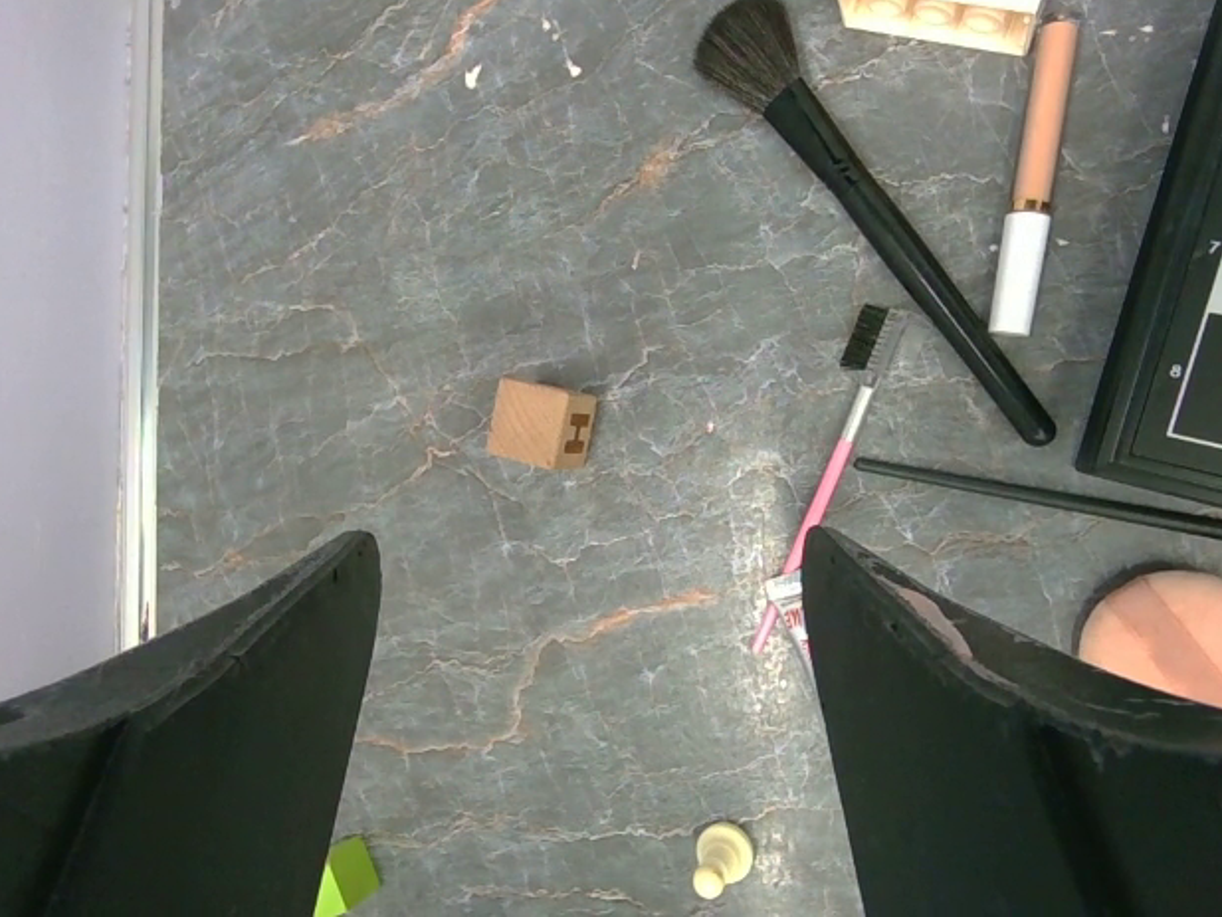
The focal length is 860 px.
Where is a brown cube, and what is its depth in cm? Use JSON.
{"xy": [539, 416], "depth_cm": 32.0}
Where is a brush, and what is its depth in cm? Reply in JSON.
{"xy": [743, 50], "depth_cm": 30.6}
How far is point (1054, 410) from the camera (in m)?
0.283
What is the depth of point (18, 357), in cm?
45.2
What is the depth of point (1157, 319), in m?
0.242
